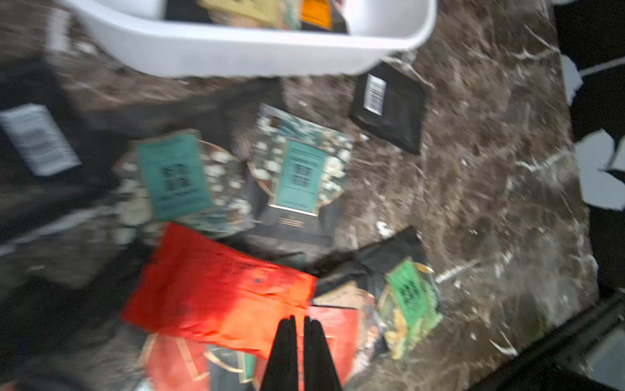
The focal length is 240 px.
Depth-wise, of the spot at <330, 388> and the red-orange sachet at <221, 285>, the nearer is the spot at <330, 388>.
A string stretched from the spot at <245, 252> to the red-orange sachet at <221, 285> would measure 3.3 cm.
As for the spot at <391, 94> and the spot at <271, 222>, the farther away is the spot at <391, 94>.
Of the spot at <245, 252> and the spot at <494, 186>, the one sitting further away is the spot at <494, 186>.
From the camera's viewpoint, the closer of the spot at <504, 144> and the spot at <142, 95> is the spot at <142, 95>.
